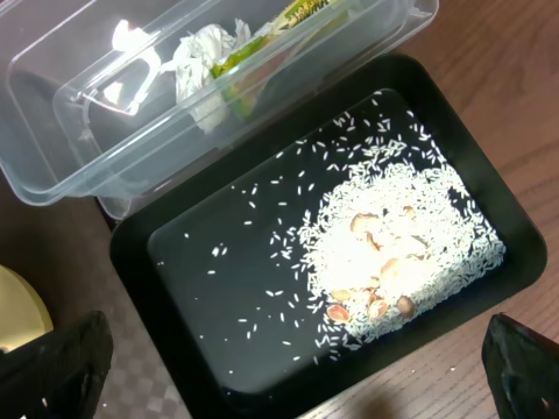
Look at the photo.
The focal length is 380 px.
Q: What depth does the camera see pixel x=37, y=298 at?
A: I'd say 34.2 centimeters.
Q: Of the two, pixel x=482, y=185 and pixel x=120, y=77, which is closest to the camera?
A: Pretty sure it's pixel x=482, y=185.
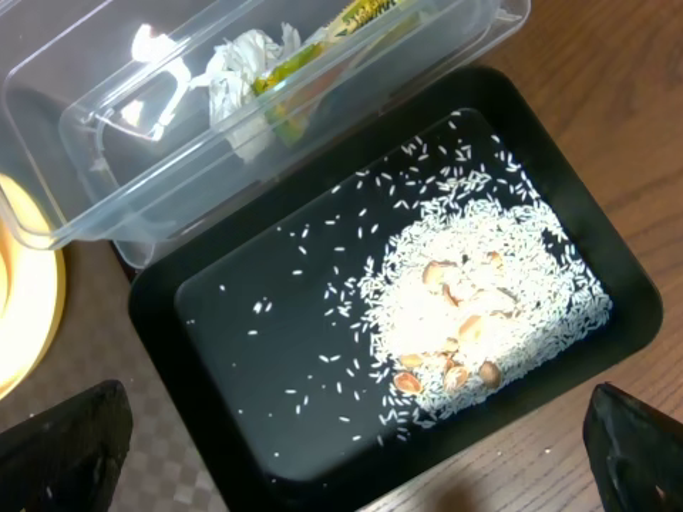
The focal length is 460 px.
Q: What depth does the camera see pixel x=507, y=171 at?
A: I'd say 29.6 centimeters.
